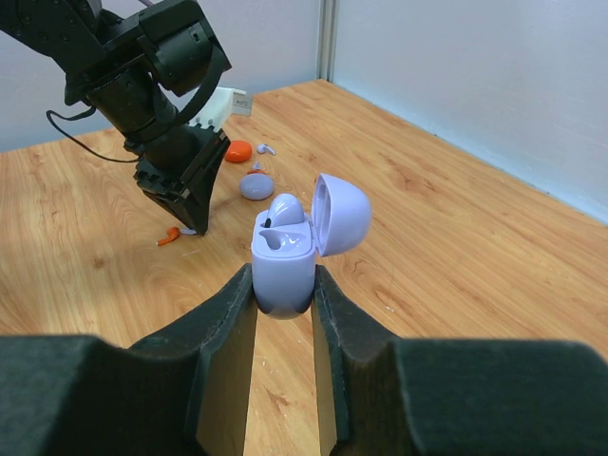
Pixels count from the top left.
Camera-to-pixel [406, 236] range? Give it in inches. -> 18.7 in
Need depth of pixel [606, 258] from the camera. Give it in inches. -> 17.9 in
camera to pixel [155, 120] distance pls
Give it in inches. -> 13.4 in
